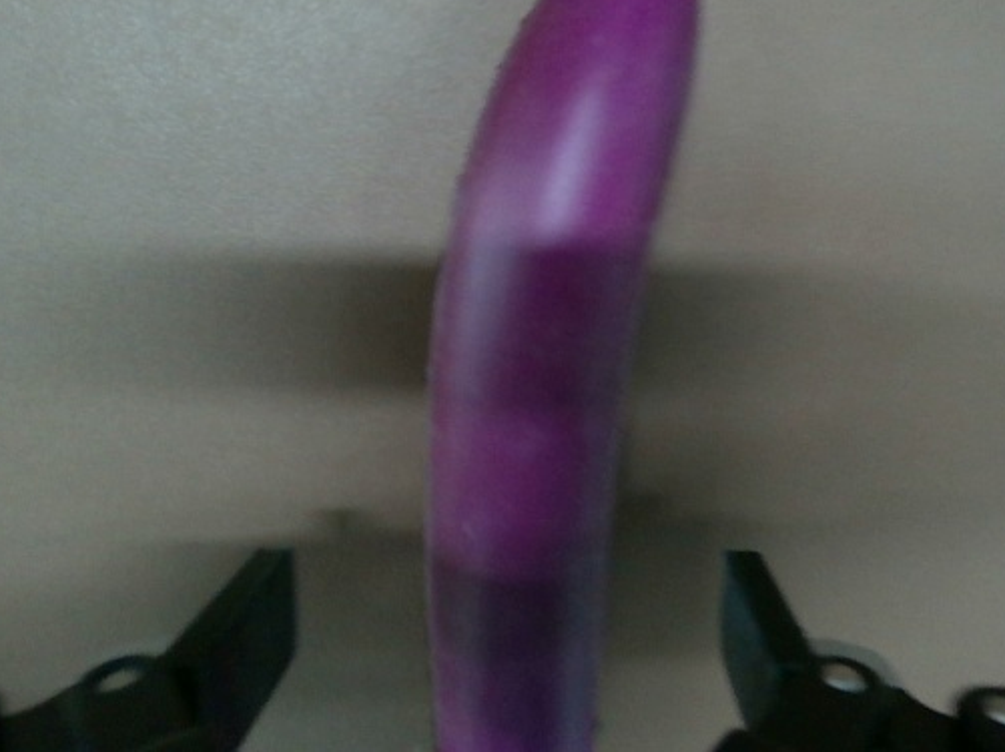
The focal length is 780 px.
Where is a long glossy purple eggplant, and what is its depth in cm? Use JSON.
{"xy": [580, 125], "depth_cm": 12.2}
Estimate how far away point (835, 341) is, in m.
0.19
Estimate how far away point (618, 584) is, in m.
0.19
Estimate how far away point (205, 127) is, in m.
0.16
